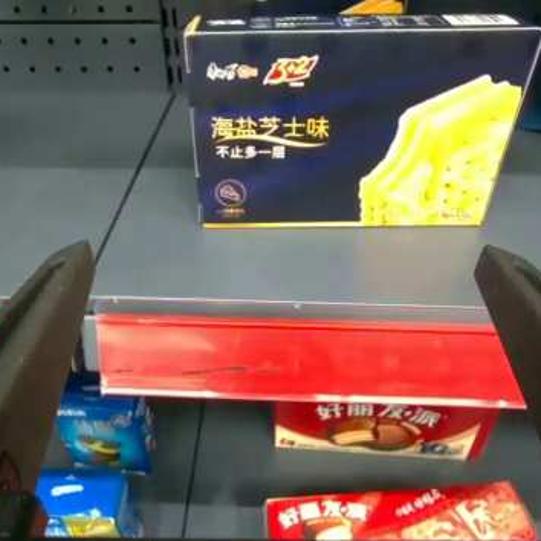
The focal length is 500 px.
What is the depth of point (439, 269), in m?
0.264
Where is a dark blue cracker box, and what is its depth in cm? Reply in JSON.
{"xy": [104, 422], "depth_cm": 54.7}
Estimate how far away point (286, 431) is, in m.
0.622
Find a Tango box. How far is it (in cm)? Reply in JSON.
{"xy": [355, 107], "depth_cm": 26.2}
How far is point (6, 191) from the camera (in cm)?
32.5
